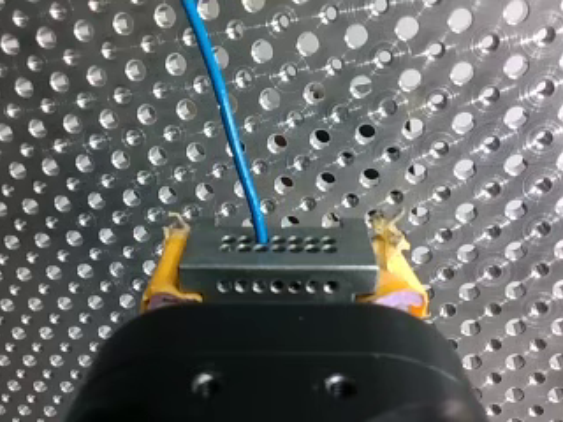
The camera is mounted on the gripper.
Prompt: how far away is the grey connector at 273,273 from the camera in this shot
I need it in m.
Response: 0.108 m

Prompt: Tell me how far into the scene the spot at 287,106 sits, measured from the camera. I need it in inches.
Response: 9.3 in

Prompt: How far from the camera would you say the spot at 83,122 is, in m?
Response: 0.261 m

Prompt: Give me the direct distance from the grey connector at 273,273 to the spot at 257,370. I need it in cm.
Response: 3.5 cm

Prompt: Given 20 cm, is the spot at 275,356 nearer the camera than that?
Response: Yes

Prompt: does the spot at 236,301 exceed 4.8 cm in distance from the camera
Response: Yes

